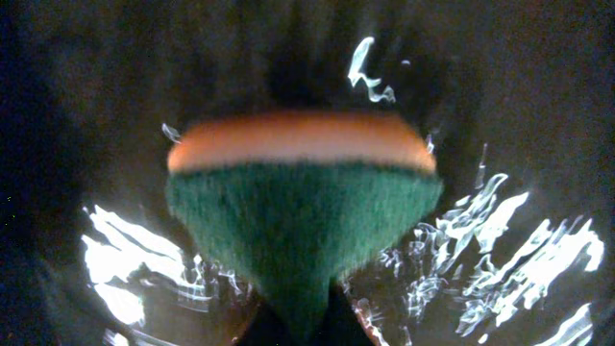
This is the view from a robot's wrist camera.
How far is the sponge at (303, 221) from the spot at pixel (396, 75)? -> 0.04 meters
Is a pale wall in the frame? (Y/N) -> N
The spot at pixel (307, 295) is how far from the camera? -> 0.07 meters
